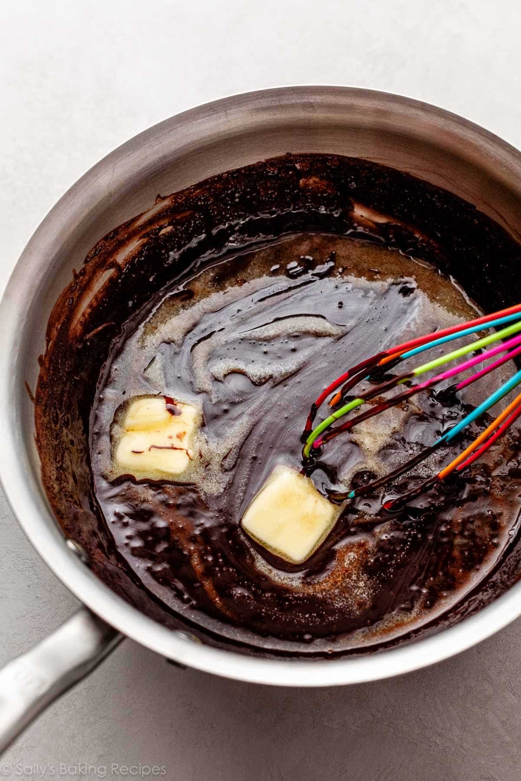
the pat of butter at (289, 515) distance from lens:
14 in.
